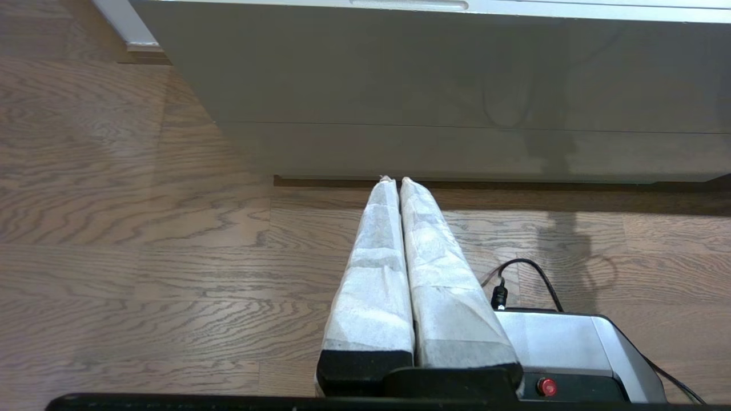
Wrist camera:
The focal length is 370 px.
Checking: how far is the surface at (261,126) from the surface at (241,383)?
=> 57.7 centimetres
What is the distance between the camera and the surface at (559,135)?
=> 69.8 centimetres
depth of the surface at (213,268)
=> 90.6 centimetres
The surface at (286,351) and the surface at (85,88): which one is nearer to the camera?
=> the surface at (286,351)
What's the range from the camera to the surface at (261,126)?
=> 66.8 centimetres
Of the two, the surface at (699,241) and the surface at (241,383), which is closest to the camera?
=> the surface at (241,383)
